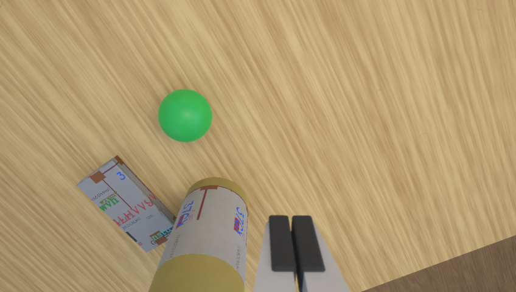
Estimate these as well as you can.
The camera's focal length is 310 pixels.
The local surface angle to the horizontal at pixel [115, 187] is 0 deg.
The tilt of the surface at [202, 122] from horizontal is 49 deg.
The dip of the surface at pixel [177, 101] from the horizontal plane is 48 deg.
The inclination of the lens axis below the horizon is 66 deg.
